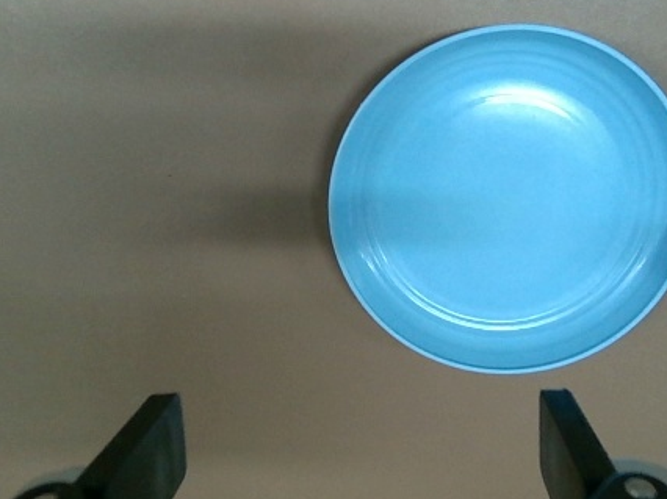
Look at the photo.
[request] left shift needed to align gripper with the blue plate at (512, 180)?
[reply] nope
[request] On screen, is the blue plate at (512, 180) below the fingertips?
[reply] Nope.
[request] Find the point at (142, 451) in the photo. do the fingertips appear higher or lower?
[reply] Higher.
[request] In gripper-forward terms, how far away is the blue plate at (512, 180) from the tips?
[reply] About 181 mm.
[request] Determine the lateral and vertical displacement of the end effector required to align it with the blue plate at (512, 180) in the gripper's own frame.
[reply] 74 mm right / 38 mm up.
